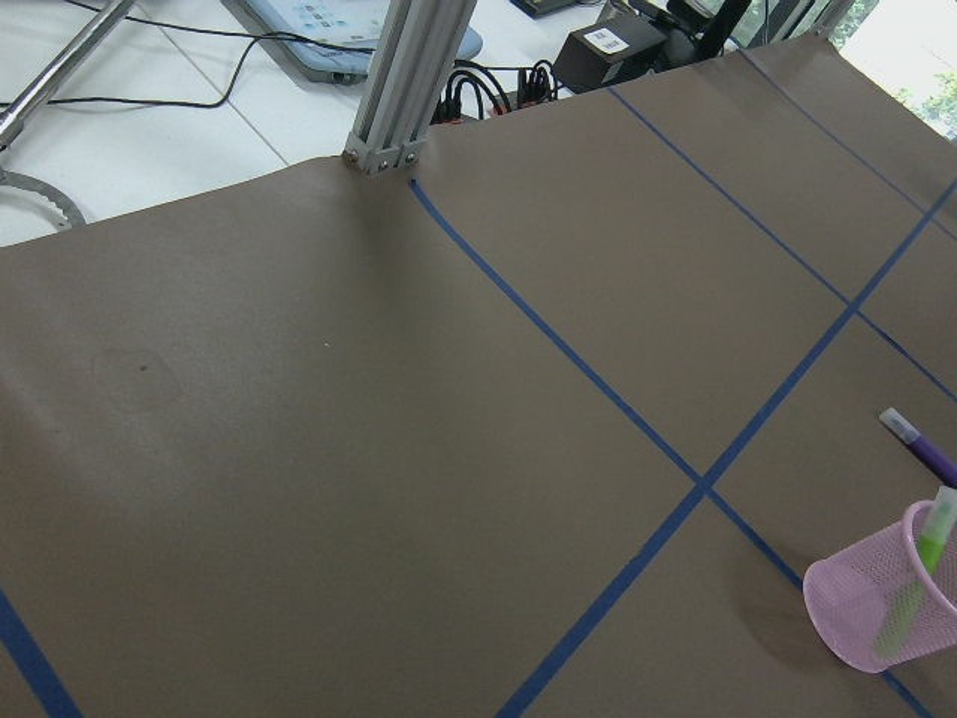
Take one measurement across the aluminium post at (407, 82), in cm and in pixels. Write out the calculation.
True size ≈ 6.3 cm
Opposite edges: (368, 70), (440, 93)
Size in the image = √((440 - 368)² + (93 - 70)²) = 76 px
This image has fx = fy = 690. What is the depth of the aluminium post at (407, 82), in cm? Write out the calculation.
Distance from the camera = focal length × true size / size in the image = 690 × 6.3 / 76 = 57.2 cm
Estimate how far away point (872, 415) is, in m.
0.679
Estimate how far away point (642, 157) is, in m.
0.803
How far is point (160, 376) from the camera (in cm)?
41.5
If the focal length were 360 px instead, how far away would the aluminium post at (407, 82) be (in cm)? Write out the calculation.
Distance from the camera = focal length × true size / size in the image = 360 × 6.3 / 76 = 29.8 cm
